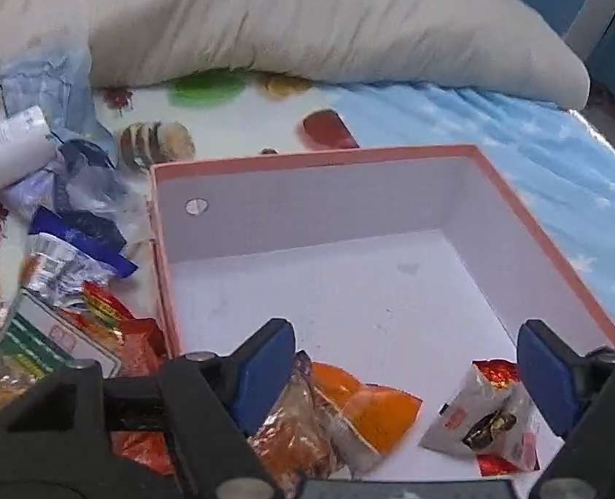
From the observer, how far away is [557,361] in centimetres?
10.8

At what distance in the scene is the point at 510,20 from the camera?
2.593 ft

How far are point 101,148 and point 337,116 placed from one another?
0.312 metres

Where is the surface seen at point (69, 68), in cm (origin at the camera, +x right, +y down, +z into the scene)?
(-26.4, -18.6, 53.0)

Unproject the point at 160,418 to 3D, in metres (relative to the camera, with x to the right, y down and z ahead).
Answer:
(-0.027, 0.031, 0.094)

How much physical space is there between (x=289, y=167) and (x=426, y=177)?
0.465 ft

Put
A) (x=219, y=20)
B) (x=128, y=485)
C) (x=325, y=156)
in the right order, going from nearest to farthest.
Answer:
1. (x=128, y=485)
2. (x=325, y=156)
3. (x=219, y=20)

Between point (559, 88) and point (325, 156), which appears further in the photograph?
point (559, 88)

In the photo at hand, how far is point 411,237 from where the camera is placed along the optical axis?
0.569 meters

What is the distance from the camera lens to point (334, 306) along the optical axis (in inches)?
19.57

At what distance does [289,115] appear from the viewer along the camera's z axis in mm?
679

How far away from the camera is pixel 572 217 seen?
2.086ft

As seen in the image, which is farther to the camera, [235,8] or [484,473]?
[235,8]

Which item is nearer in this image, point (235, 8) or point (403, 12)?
point (235, 8)

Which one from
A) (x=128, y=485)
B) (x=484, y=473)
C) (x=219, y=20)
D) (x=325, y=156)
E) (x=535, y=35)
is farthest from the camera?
(x=535, y=35)

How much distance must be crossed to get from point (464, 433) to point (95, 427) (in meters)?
0.368

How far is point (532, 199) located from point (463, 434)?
36.3cm

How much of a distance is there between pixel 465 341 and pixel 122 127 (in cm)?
44.4

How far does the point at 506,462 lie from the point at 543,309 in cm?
13.8

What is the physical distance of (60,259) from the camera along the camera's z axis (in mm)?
435

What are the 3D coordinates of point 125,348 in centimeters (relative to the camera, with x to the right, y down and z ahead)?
(-13.9, 7.5, 39.3)

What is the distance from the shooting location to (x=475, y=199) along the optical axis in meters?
0.515

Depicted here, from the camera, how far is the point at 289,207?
0.492 metres
